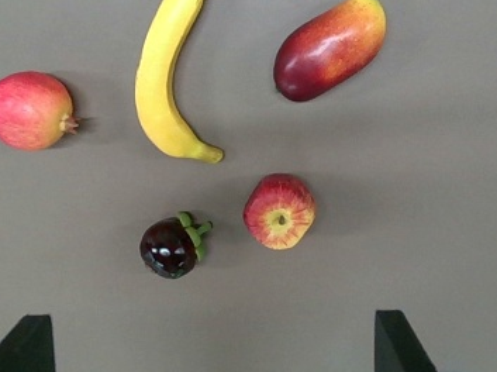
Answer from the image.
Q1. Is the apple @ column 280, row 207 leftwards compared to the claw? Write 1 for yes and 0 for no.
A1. 0

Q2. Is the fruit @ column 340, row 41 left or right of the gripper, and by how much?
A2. 8.8 cm to the right

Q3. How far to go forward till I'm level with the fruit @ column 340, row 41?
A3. approximately 33.6 cm

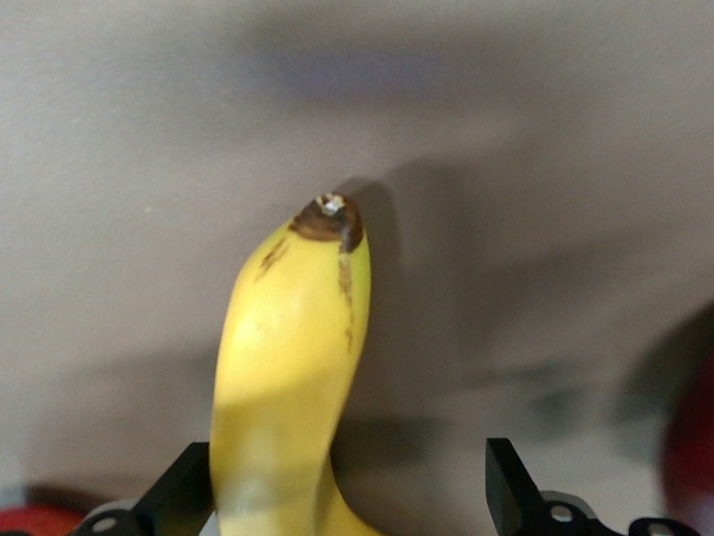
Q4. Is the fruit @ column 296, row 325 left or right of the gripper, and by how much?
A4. 0.9 cm to the left

